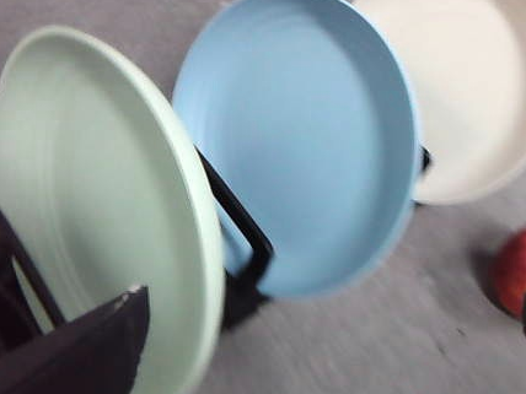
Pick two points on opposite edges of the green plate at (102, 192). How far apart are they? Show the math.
True span ≈ 19.2 cm
Edges: (18, 46), (208, 361)
Span in pixels = √((208 - 18)² + (361 - 46)²) = 368 px
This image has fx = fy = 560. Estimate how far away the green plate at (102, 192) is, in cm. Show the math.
Depth = focal length × true span / span in pixels = 560 × 19.2 / 368 = 29.2 cm
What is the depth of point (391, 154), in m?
0.337
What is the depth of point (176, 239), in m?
0.275
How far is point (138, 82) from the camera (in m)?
0.244
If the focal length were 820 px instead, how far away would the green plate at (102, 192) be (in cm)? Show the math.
Depth = focal length × true span / span in pixels = 820 × 19.2 / 368 = 42.8 cm
